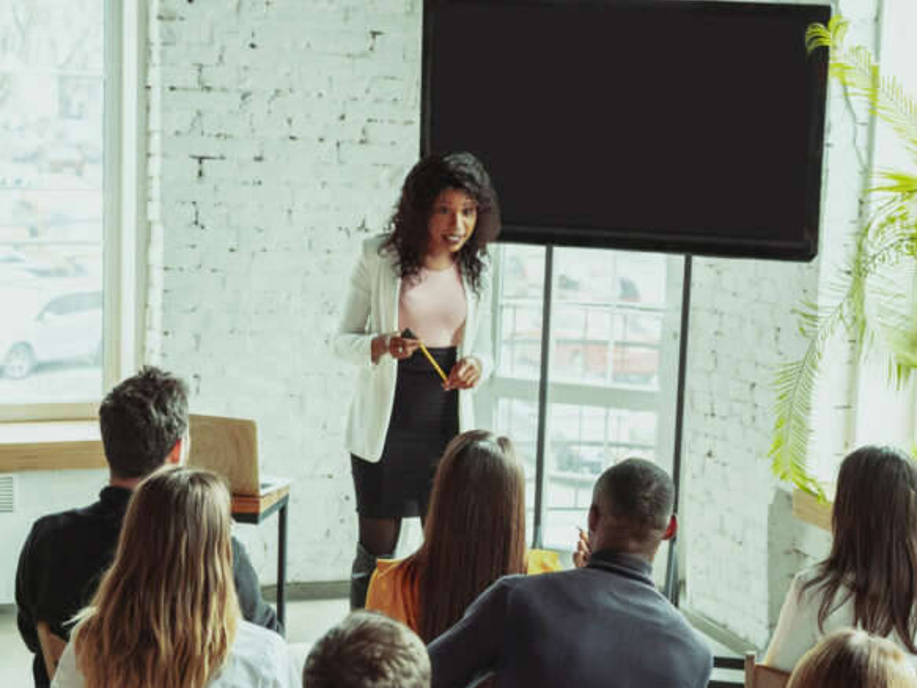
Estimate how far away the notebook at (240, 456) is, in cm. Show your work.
Endpoints: (191, 414), (275, 489)
Actual size ≈ 34.2 cm
Apparent size = √((275 − 191)² + (489 − 414)²) = 113 px
Focal length ≈ 1730 px
Distance from the camera = focal length × actual size ÷ apparent size = 1730 × 34.2 ÷ 113 = 523.6 cm
